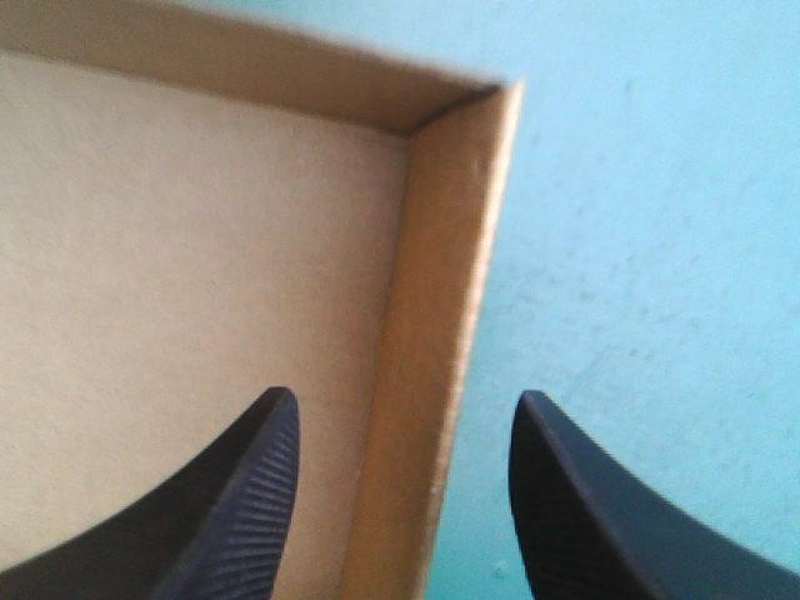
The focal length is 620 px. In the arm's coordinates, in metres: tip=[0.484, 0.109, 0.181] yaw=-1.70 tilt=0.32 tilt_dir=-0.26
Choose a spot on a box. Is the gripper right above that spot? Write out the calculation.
Box: at (248, 206)
Going straight down, the gripper lands at: (393, 370)
Gap right in the image ≈ -0.049 m
Gap up in the image ≈ 0.049 m
Image right, in the arm's axes = (cos(yaw), sin(yaw)) = (cos(-1.70), sin(-1.70)) = (-0.129, -0.992)
Image up, in the arm's axes = (-sin(yaw), cos(yaw)) = (0.992, -0.129)
Move = gap right · image right + gap up · image up = -0.049 · (-0.129, -0.992) + 0.049 · (0.992, -0.129) = (0.055, 0.042) m
Goal = tip + move = (0.484, 0.109) + (0.055, 0.042) = (0.539, 0.151) m
Length of the move = √(0.055² + 0.042²) = 0.069 m
Lined up (within 0.02 m)? 0.069 ≥ 0.02, so no
